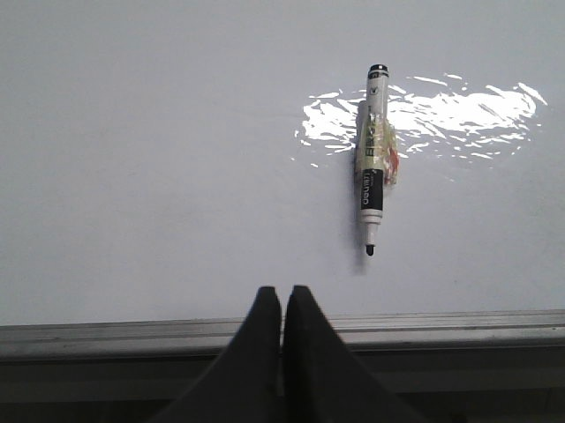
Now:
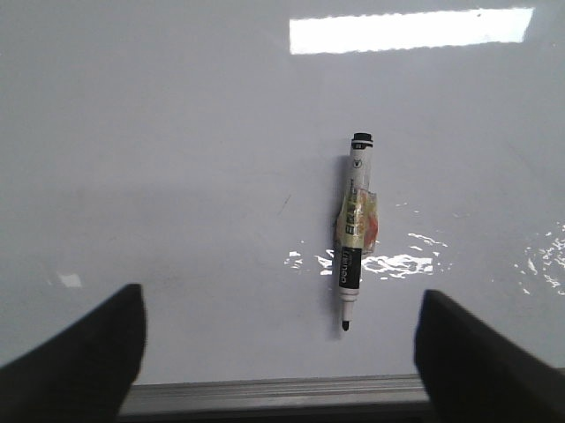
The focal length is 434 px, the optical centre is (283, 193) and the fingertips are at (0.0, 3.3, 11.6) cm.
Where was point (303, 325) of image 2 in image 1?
[324, 259]
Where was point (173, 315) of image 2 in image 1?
[188, 248]
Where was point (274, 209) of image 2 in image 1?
[291, 147]
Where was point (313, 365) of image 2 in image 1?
[337, 301]
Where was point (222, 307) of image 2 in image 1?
[238, 241]
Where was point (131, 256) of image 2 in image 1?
[148, 192]
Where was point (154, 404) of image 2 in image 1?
[162, 341]
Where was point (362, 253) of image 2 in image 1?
[384, 177]
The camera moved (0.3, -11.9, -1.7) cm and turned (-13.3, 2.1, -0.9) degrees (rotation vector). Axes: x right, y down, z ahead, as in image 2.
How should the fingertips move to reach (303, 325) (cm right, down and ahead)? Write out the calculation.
Match in image 1: (324, 259)
Lens distortion: small
Corrected for the turn = (324, 259) rotated by (13.3, -2.1, 0.9) degrees = (307, 158)
Parallax in y = 158 - 325 = -167 px
Pixels from centre = 158 - 193 = -35 px
Depth = (focal length * move down - pixels from centre * move ahead) / parallax = (434 * (-11.9) - (-35) * (-1.7)) / (-167) = (-5164.6 - 59.5) / (-167) = -5224.1 / (-167) = 31.3 cm
Right of the camera = (x - centre x) * depth / focal length = (303 - 283) * 31.3 / 434 = 1.4 cm
Down from the camera = (y - centre y) * depth / focal length = (325 - 193) * 31.3 / 434 = 9.5 cm
From the fingertips = (right, down, depth) - fingertips = (1.4, 9.5, 31.3) - (0.0, 3.3, 11.6) = (1.4, 6.2, 19.7) cm
If I closed now, would that point be between the fingertips? no
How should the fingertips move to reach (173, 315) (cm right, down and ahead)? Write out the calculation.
Match in image 1: (188, 248)
Lens distortion: small
Corrected for the turn = (188, 248) rotated by (13.3, -2.1, 0.9) degrees = (171, 145)
Parallax in y = 145 - 315 = -170 px
Pixels from centre = 145 - 193 = -48 px
Depth = (focal length * move down - pixels from centre * move ahead) / parallax = (434 * (-11.9) - (-48) * (-1.7)) / (-170) = (-5164.6 - 81.6) / (-170) = -5246.2 / (-170) = 30.9 cm
Right of the camera = (x - centre x) * depth / focal length = (173 - 283) * 30.9 / 434 = -7.8 cm
Down from the camera = (y - centre y) * depth / focal length = (315 - 193) * 30.9 / 434 = 8.7 cm
From the fingertips = (right, down, depth) - fingertips = (-7.8, 8.7, 30.9) - (0.0, 3.3, 11.6) = (-7.8, 5.4, 19.3) cm
If I closed now, would that point be between the fingertips? no
